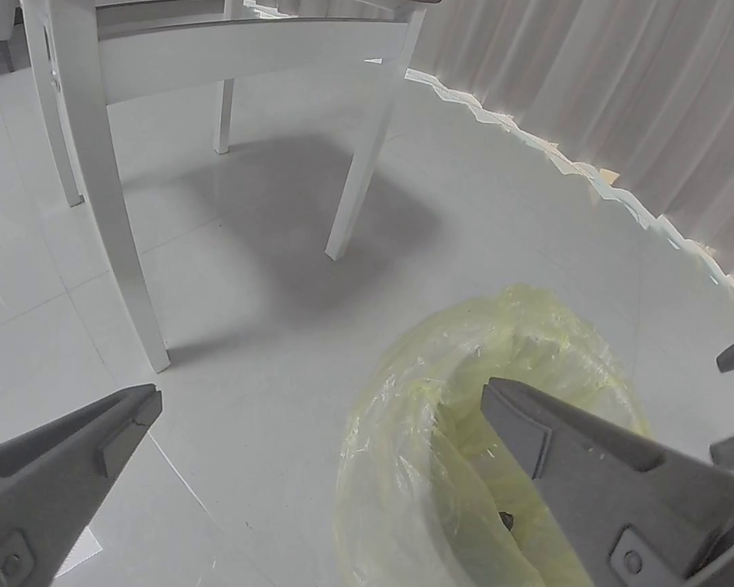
**Question:** I'd like to know the distance between point (580, 153) and point (581, 339). Report lengths in centimetres. Number only.
**Answer:** 118.5

**Question:** How much is the distance from point (599, 62) to point (545, 304), in centimetres? Number only.
**Answer:** 121.2

**Question:** Point (545, 304) or point (599, 62), farther from camera?
**Answer:** point (599, 62)

